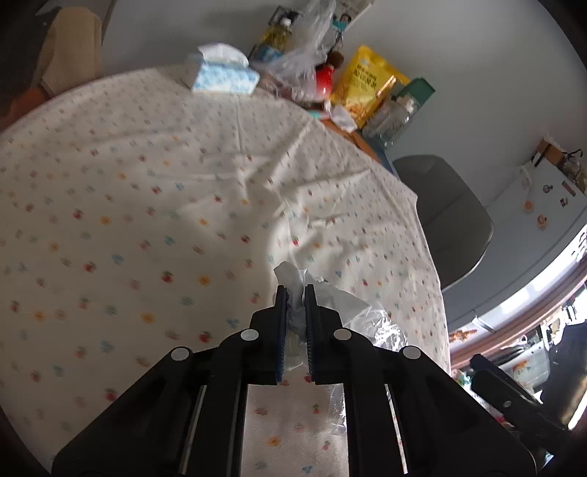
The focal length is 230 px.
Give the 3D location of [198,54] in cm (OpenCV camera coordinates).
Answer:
(-17.2, -32.6, 28.4)

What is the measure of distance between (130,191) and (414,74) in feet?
3.44

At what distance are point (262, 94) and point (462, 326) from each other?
1.24 meters

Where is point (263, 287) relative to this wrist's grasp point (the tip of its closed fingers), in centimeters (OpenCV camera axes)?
(-2.1, 0.4, 3.3)

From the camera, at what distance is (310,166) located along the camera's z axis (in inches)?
12.83

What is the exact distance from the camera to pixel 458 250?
589 mm

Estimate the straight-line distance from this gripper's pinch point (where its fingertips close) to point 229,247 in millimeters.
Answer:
67

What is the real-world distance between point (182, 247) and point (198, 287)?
33 millimetres

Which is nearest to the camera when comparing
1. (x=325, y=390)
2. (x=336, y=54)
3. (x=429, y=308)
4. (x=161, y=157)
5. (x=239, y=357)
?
(x=239, y=357)

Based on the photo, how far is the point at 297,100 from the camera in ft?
1.68

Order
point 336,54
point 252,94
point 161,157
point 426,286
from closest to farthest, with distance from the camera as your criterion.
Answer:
point 161,157, point 426,286, point 252,94, point 336,54

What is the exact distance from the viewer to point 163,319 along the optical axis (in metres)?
0.11

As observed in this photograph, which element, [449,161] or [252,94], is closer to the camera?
[252,94]

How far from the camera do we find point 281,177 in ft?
0.87

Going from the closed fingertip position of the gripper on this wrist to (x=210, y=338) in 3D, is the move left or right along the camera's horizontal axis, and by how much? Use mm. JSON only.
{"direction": "left", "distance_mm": 50}

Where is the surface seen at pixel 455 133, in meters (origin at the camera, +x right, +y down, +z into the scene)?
(0.754, -0.472, 0.769)

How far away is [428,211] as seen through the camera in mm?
703

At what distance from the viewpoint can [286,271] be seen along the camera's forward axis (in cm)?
14.1

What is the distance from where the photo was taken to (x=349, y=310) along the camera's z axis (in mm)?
131

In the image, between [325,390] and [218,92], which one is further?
[218,92]

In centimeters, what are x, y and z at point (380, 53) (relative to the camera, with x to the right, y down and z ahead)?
(35.9, -74.6, 65.0)

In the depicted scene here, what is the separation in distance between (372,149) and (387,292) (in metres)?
0.57

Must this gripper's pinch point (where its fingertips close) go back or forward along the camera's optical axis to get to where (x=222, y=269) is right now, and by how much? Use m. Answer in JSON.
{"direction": "forward", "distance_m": 0.024}

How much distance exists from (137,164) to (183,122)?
110 millimetres

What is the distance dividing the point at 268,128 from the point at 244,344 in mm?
346

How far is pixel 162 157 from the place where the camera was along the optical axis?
18.7cm

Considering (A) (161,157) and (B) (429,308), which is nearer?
(A) (161,157)
